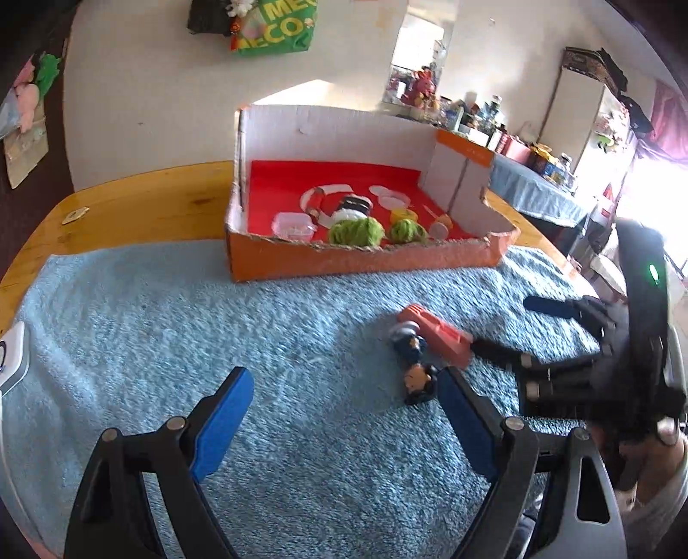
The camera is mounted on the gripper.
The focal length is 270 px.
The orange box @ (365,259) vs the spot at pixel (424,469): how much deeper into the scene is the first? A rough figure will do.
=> Approx. 8 centimeters.
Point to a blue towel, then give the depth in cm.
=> (172,322), 15 centimeters
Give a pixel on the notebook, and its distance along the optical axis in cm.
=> I can't answer that: there isn't a notebook in the photo.
